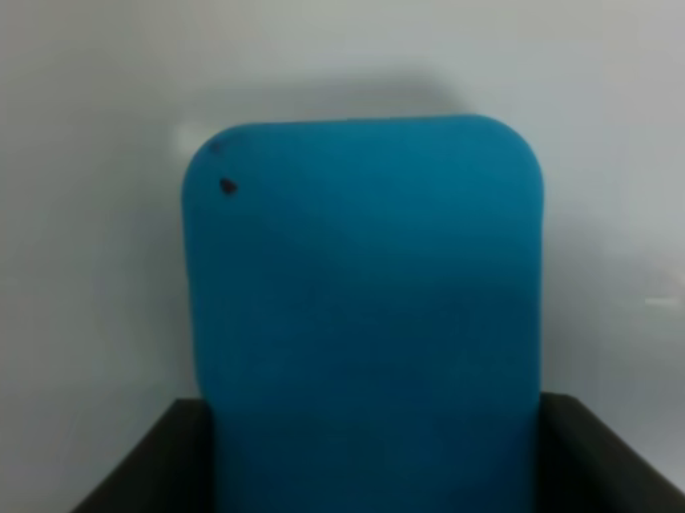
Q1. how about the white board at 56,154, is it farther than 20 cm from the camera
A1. No

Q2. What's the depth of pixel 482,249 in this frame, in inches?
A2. Maybe 4.5 in.

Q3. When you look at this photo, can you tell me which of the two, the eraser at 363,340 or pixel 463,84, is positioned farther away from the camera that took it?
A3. I think pixel 463,84.

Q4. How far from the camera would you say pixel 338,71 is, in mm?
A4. It's 147 mm away.

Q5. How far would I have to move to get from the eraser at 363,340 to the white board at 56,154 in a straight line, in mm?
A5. Approximately 70 mm.

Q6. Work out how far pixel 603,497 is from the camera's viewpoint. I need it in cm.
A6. Estimated at 9.3 cm.

